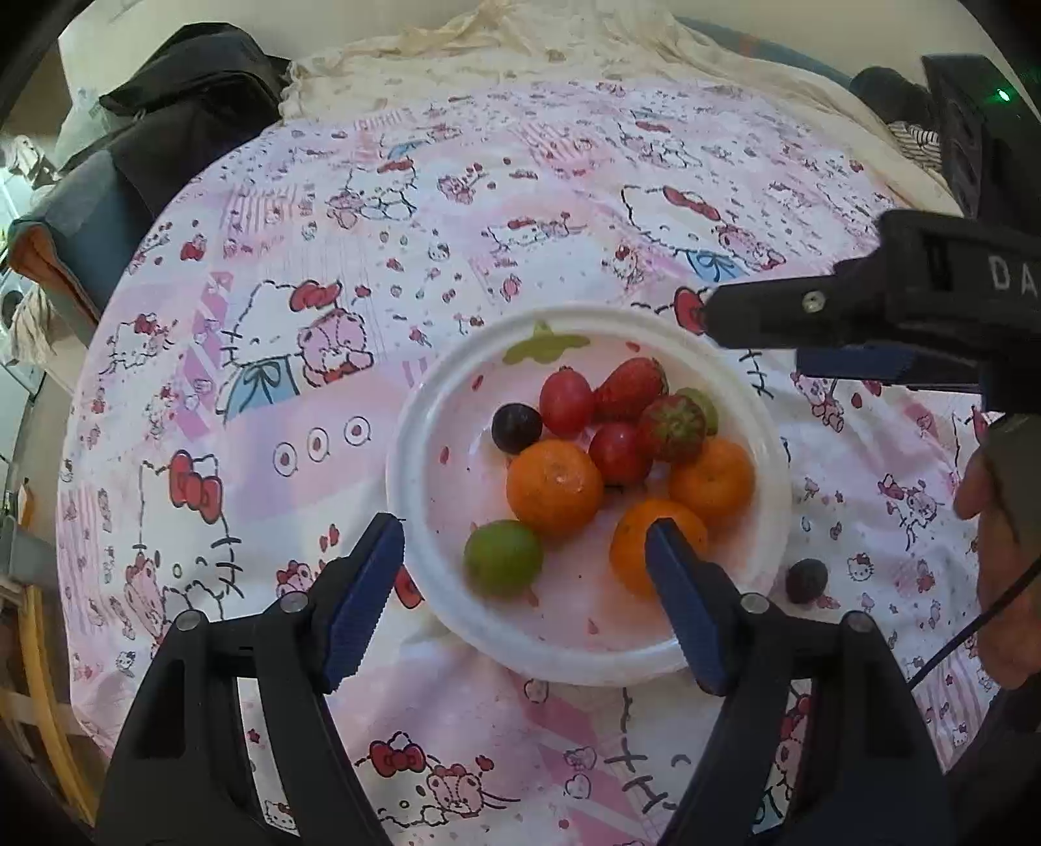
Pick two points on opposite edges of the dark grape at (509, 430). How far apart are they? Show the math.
Actual size ≈ 2.6 cm
Edge pixels: (494, 441), (537, 411)
Size in pixels = sqrt((537 - 494)^2 + (441 - 411)^2) = 52 px
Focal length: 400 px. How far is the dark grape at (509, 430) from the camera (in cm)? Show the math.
Depth = focal length * actual size / size in pixels = 400 * 2.6 / 52 = 20.0 cm
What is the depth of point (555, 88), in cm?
55.0
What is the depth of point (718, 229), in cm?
28.2
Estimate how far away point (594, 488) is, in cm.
16.9
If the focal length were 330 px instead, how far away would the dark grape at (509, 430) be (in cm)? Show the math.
Depth = focal length * actual size / size in pixels = 330 * 2.6 / 52 = 16.5 cm
